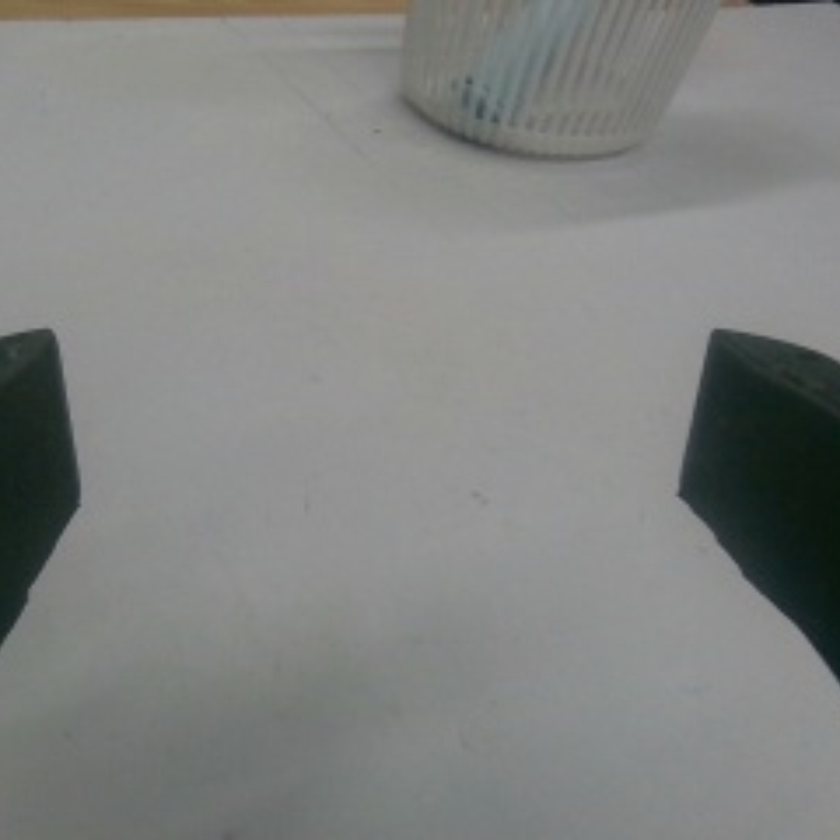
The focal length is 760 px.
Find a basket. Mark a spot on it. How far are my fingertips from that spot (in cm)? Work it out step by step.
Where the fingertips would meet: at (377, 387), depth ≈ 10.8 cm
Basket: at (554, 68), depth ≈ 29.9 cm
Forward = object depth - fingertip depth = 29.9 - 10.8 = 19.1 cm
Right of the fingertips ≈ 7.9 cm
Down from the fingertips ≈ -13.5 cm
Distance = √(forward² + right² + down²) = √(19.1² + 7.9² + (-13.5)²) = 24.7 cm
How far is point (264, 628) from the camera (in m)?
0.15
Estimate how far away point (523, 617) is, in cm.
16.5
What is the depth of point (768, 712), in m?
0.16
